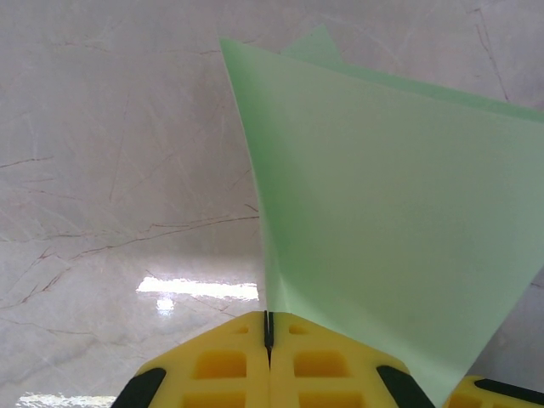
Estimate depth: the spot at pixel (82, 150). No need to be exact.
Around 0.10 m.

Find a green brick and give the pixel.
Not found.

